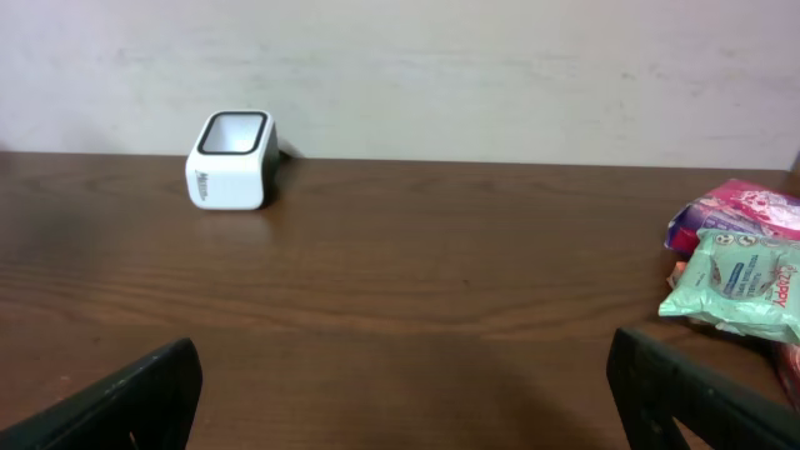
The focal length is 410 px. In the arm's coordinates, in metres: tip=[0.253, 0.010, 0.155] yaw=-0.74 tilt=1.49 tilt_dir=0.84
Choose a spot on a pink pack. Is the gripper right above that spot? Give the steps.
Pink pack: at (738, 213)
Going straight down, the gripper lands: below the picture
Gap right in the picture ≈ 0.326 m
Gap up in the picture ≈ 0.281 m
Picture right, in the arm's axes = (cos(yaw), sin(yaw)) = (cos(-0.74), sin(-0.74)) = (0.738, -0.674)
Picture up, in the arm's axes = (-sin(yaw), cos(yaw)) = (0.674, 0.738)
Move = gap right × picture right + gap up × picture up = 0.326 × (0.738, -0.674) + 0.281 × (0.674, 0.738) = (0.430, -0.012) m
Target = tip + move = (0.253, 0.010) + (0.430, -0.012) = (0.683, -0.002) m
Distance to move = √(0.430² + (-0.012)²) = 0.430 m
Lined up (within 0.02 m)? 0.430 ≥ 0.02, so no
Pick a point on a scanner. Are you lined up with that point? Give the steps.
Scanner: at (231, 159)
Going straight down, the gripper lands: below the picture
Gap right in the picture ≈ -0.193 m
Gap up in the picture ≈ 0.370 m
Picture right, in the arm's axes = (cos(yaw), sin(yaw)) = (cos(-0.74), sin(-0.74)) = (0.738, -0.674)
Picture up, in the arm's axes = (-sin(yaw), cos(yaw)) = (0.674, 0.738)
Move = gap right × picture right + gap up × picture up = -0.193 × (0.738, -0.674) + 0.370 × (0.674, 0.738) = (0.107, 0.403) m
Target = tip + move = (0.253, 0.010) + (0.107, 0.403) = (0.360, 0.413) m
Distance to move = √(0.107² + 0.403²) = 0.417 m
Lined up (within 0.02 m)? 0.417 ≥ 0.02, so no
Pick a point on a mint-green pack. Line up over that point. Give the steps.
Mint-green pack: at (738, 286)
Going straight down, the gripper lands: below the picture
Gap right in the picture ≈ 0.256 m
Gap up in the picture ≈ 0.179 m
Picture right, in the arm's axes = (cos(yaw), sin(yaw)) = (cos(-0.74), sin(-0.74)) = (0.738, -0.674)
Picture up, in the arm's axes = (-sin(yaw), cos(yaw)) = (0.674, 0.738)
Move = gap right × picture right + gap up × picture up = 0.256 × (0.738, -0.674) + 0.179 × (0.674, 0.738) = (0.310, -0.040) m
Target = tip + move = (0.253, 0.010) + (0.310, -0.040) = (0.563, -0.030) m
Distance to move = √(0.310² + (-0.040)²) = 0.313 m
Lined up already (within 0.02 m)? 0.313 ≥ 0.02, so no
